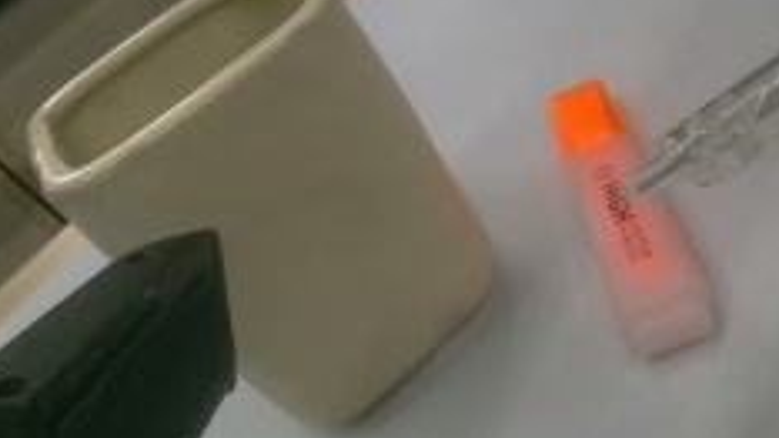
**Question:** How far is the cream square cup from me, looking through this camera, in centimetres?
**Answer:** 16.8 centimeters

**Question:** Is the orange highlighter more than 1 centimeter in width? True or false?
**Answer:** true

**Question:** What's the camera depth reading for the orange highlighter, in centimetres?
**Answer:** 21.0 centimeters

